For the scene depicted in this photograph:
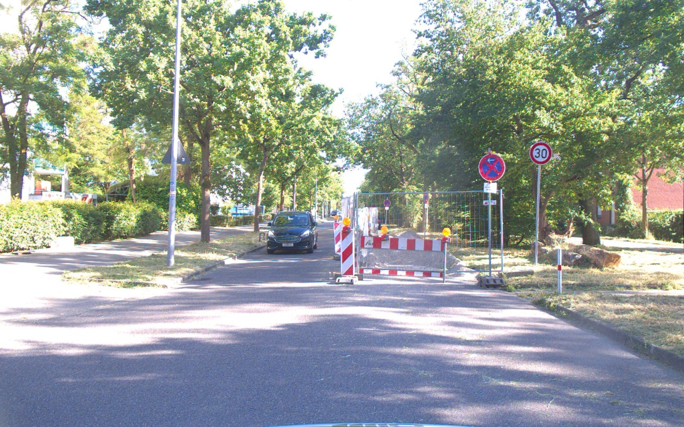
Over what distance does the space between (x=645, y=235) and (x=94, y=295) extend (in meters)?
33.0

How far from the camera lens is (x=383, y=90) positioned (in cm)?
4277

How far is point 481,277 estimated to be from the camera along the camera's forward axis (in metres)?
13.2

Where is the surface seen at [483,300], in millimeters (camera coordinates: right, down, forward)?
(2537, 1607, 10755)

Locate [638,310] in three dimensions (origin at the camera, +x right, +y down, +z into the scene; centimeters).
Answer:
(427, 141, 844)

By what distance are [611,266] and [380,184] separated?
168ft

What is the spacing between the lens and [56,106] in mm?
25961

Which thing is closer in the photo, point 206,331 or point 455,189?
point 206,331

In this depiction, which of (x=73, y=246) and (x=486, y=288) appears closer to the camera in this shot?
(x=486, y=288)

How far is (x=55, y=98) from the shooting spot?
24.0m

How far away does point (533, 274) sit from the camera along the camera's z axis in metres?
13.3

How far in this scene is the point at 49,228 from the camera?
19.4 meters

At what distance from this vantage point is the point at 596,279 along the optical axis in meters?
12.9

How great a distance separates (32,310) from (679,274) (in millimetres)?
13688

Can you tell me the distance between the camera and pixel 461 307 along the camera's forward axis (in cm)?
971

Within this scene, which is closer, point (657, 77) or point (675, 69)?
point (675, 69)

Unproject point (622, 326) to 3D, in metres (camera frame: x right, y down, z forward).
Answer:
(3.67, 1.49, 7.69)

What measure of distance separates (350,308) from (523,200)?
20878mm

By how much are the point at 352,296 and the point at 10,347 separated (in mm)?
5643

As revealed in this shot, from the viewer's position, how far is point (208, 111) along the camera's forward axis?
21.8m

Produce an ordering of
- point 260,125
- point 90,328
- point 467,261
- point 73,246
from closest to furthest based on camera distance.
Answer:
point 90,328, point 467,261, point 73,246, point 260,125

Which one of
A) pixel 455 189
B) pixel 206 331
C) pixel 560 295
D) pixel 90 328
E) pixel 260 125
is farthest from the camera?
pixel 455 189

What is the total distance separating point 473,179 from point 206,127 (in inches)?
501
